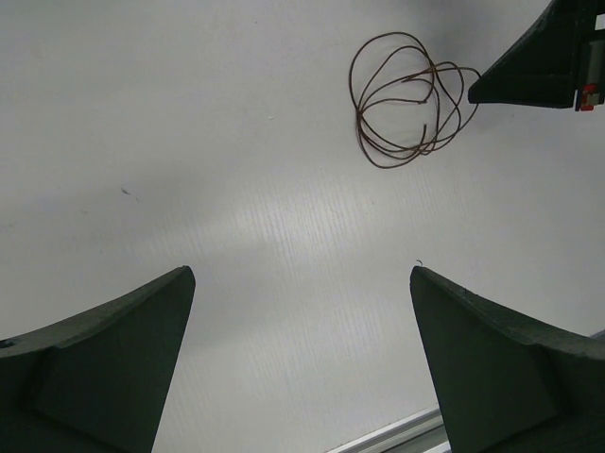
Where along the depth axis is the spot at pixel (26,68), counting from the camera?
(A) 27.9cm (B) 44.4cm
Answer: A
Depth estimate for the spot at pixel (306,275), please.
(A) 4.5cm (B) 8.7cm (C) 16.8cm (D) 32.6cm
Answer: D
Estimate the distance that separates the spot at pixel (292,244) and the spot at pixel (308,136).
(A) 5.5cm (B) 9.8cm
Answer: B
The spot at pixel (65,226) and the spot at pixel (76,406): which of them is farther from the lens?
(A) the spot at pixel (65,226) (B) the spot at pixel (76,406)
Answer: A
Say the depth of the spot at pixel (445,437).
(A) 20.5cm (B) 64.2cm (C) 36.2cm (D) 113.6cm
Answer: C
